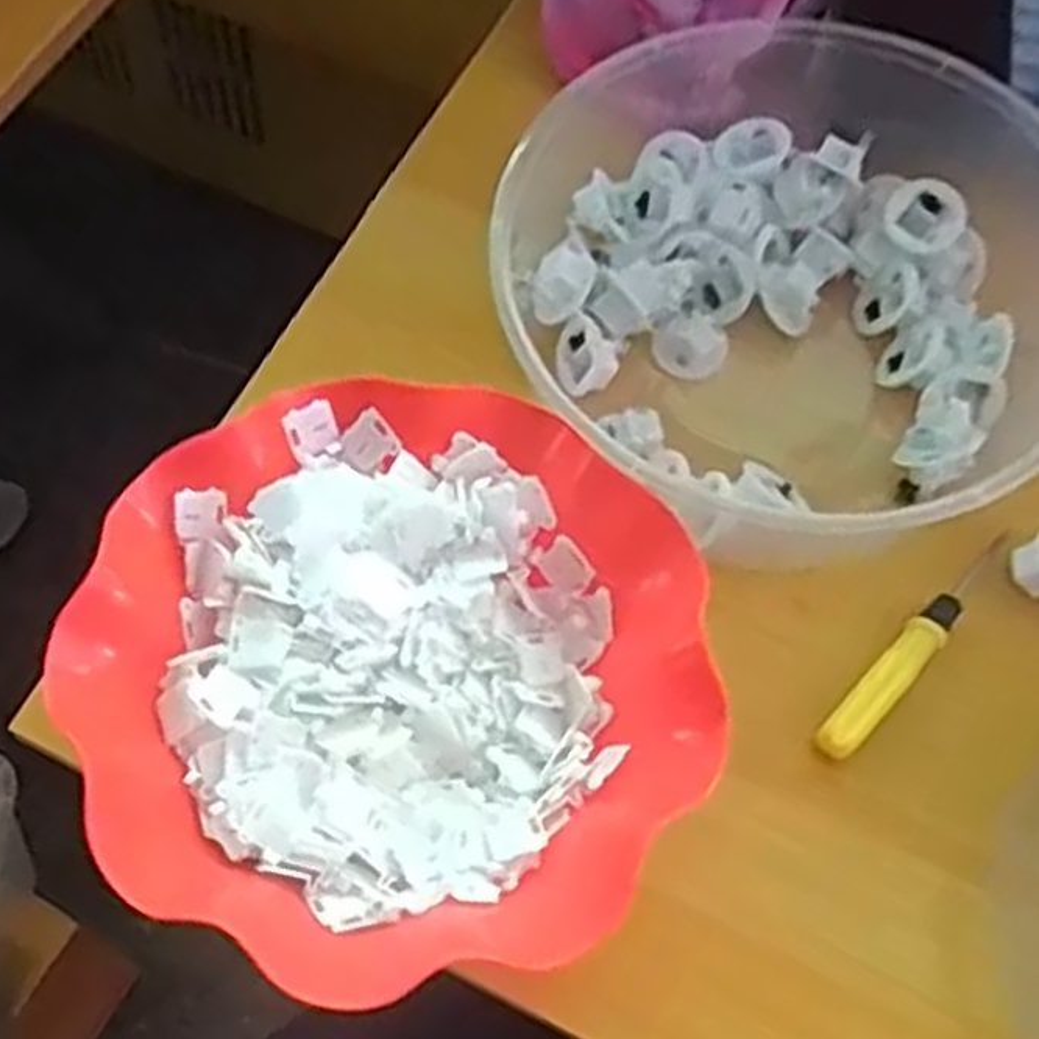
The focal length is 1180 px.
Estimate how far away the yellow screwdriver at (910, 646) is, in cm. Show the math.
Edges: (1007, 533), (819, 754)
Actual size across the view ≈ 11.3 cm
Size in pixels = √((1007 - 819)² + (754 - 533)²) = 290 px
Depth = focal length × actual size / size in pixels = 1180 × 11.3 / 290 = 46.0 cm
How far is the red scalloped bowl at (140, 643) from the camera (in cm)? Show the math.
Edges: (43, 699), (727, 699)
Actual size across the view ≈ 25.1 cm
Size in pixels = 727 - 43 = 684 px
Depth = focal length × actual size / size in pixels = 1180 × 25.1 / 684 = 43.3 cm
